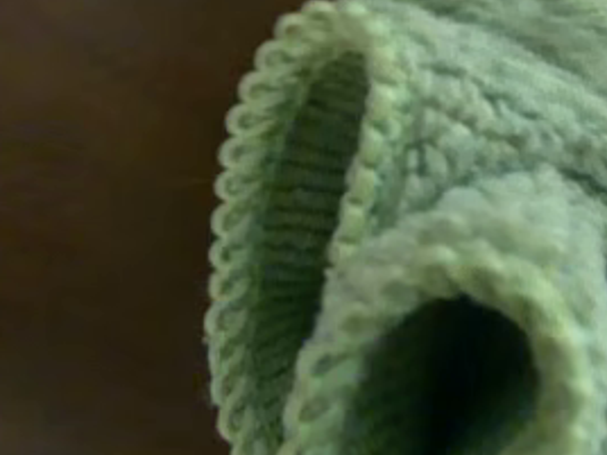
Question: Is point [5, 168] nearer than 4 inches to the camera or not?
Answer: Yes

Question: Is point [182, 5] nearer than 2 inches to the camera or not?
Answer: No

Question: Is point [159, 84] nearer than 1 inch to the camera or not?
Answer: No

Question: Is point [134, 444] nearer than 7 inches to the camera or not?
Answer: Yes

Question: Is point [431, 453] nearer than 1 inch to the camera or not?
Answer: No

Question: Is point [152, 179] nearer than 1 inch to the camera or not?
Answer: No

